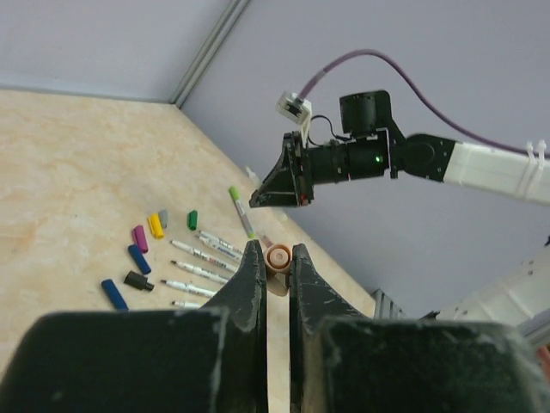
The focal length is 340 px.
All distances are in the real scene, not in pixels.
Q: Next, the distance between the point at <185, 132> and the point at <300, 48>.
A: Just about 33.6 centimetres.
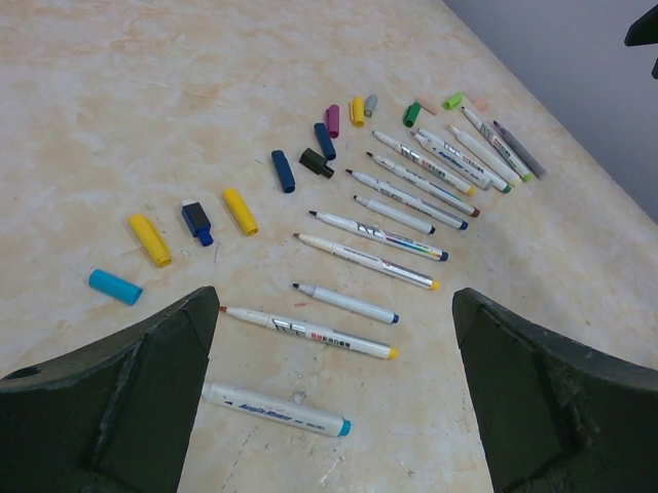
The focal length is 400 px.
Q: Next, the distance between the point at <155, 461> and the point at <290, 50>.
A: Just about 47.2 centimetres.
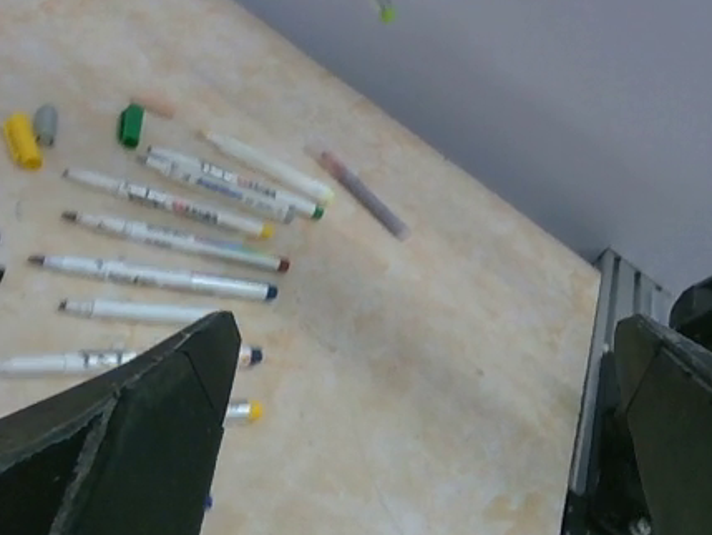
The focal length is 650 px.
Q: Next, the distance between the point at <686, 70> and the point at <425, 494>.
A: Just about 51.6 centimetres.
